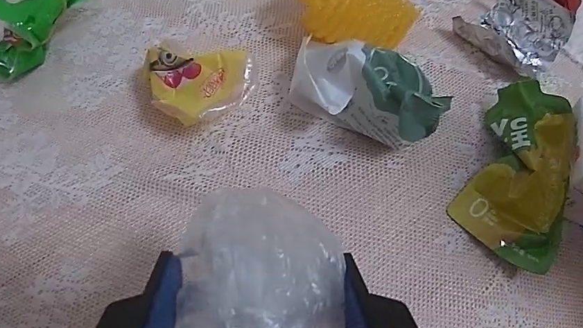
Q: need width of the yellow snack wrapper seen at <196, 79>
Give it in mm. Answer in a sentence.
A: To fit around the yellow snack wrapper seen at <196, 79>, the fingers should spread 55 mm.
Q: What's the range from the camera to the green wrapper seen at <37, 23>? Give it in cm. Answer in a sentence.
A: The green wrapper seen at <37, 23> lies at roughly 24.6 cm from the camera.
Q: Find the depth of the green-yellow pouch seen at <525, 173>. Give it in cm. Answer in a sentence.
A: In this image, the depth of the green-yellow pouch seen at <525, 173> is roughly 19.3 cm.
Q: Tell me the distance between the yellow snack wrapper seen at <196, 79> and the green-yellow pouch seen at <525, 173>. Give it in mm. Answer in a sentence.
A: The 3D distance between the yellow snack wrapper seen at <196, 79> and the green-yellow pouch seen at <525, 173> comes to 184 mm.
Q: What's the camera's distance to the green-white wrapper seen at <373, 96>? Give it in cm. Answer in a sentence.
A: The depth of the green-white wrapper seen at <373, 96> is 20.9 cm.
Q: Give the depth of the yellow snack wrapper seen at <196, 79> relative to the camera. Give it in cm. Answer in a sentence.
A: Looking through the camera, the yellow snack wrapper seen at <196, 79> is about 22.5 cm away.
